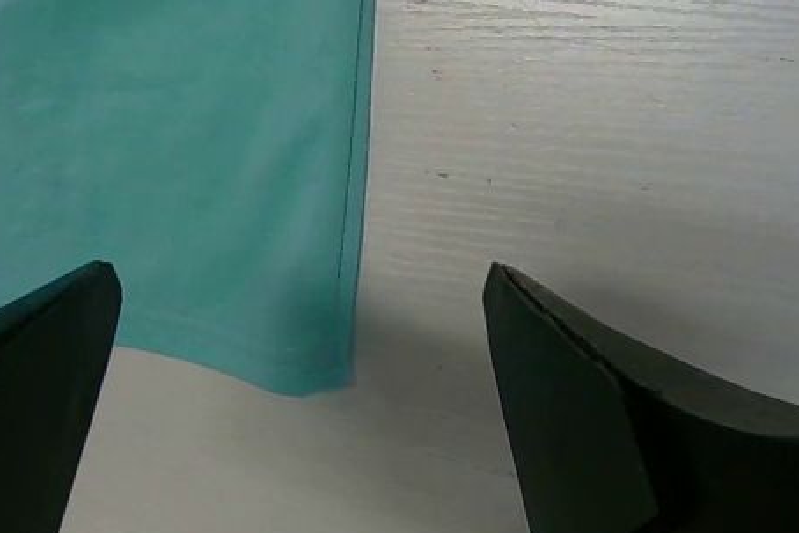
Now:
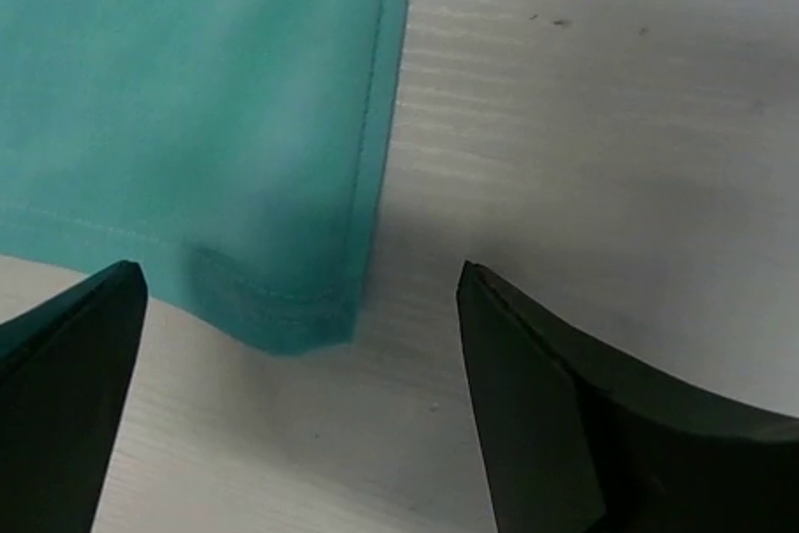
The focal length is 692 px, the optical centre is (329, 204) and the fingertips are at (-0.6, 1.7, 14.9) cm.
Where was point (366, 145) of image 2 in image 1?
[346, 245]
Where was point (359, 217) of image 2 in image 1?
[344, 293]
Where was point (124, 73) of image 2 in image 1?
[191, 208]
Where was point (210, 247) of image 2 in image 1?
[240, 324]
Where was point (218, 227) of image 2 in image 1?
[246, 309]
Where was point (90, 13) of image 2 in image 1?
[170, 171]
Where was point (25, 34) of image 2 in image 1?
[127, 186]
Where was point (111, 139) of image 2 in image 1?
[180, 253]
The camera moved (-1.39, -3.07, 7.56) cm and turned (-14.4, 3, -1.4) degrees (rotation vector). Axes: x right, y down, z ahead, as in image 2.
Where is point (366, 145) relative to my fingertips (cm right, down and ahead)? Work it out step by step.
Same point in image 1: (346, 245)
Lens distortion: small
With the camera's turn undone = (346, 245) rotated by (14.4, -3, 1.4) degrees = (311, 69)
Parallax in y = 69 − 145 = -76 px
Pixels from centre = 69 − 204 = -135 px
Depth = (focal length × move down − pixels from centre × move ahead) / parallax = (692 × (-3.07) − (-135) × 7.56) / (-76) = (-2124.44 − (-1020.6)) / (-76) = -1103.84 / (-76) = 14.5 cm
Right of the camera = (x − centre x) × depth / focal length = (366 − 329) × 14.5 / 692 = 0.8 cm
Down from the camera = (y − centre y) × depth / focal length = (145 − 204) × 14.5 / 692 = -1.2 cm
From the fingertips = (right, down, depth) − fingertips = (0.8, -1.2, 14.5) − (-0.6, 1.7, 14.9) = (1.4, -2.9, -0.4) cm
Between the fingers? no
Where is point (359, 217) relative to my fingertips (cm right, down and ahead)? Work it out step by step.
Same point in image 1: (344, 293)
Lens distortion: small
With the camera's turn undone = (344, 293) rotated by (14.4, -3, 1.4) degrees = (308, 118)
Parallax in y = 118 − 217 = -99 px
Pixels from centre = 118 − 204 = -86 px
Depth = (focal length × move down − pixels from centre × move ahead) / parallax = (692 × (-3.07) − (-86) × 7.56) / (-99) = (-2124.44 − (-650.16)) / (-99) = -1474.28 / (-99) = 14.9 cm
Right of the camera = (x − centre x) × depth / focal length = (359 − 329) × 14.9 / 692 = 0.6 cm
Down from the camera = (y − centre y) × depth / focal length = (217 − 204) × 14.9 / 692 = 0.3 cm
From the fingertips = (right, down, depth) − fingertips = (0.6, 0.3, 14.9) − (-0.6, 1.7, 14.9) = (1.2, -1.4, 0.0) cm
Between the fingers? maybe
